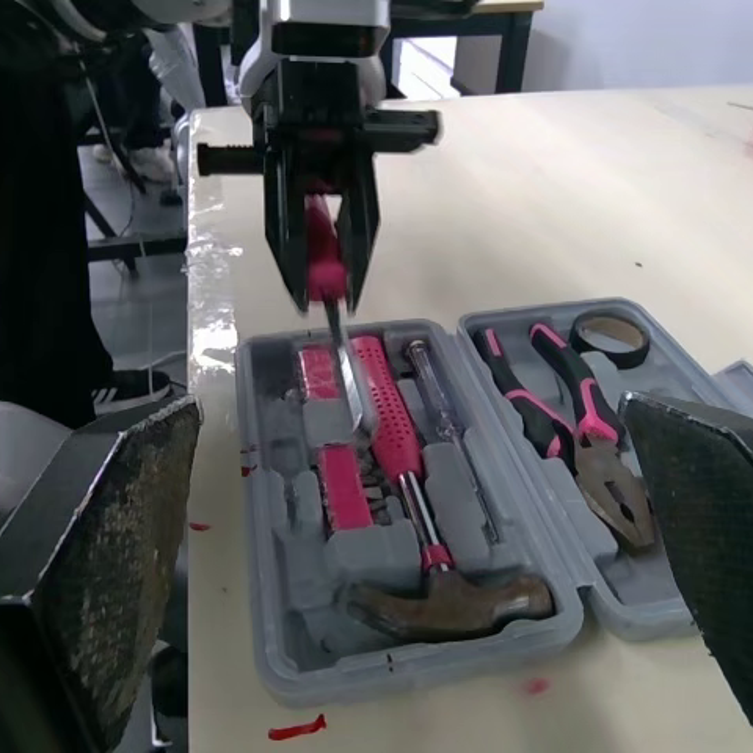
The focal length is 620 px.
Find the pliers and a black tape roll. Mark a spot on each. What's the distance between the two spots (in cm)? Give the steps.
Pliers: at (589, 447), depth: about 28.2 cm
Black tape roll: at (595, 328), depth: about 35.6 cm
Offset across the image: about 6.8 cm
Depth offset = 35.6 - 28.2 = 7.4 cm
Straight-line distance = sqrt(offset across the image^2 + depth offset^2) = sqrt(6.8^2 + 7.4^2) = 10.0 cm
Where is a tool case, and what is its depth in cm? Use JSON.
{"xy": [319, 654], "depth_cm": 21.6}
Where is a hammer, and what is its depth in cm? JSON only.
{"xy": [455, 611], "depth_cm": 22.2}
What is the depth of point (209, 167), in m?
0.273
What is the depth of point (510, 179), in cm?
56.1
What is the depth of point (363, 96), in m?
0.252
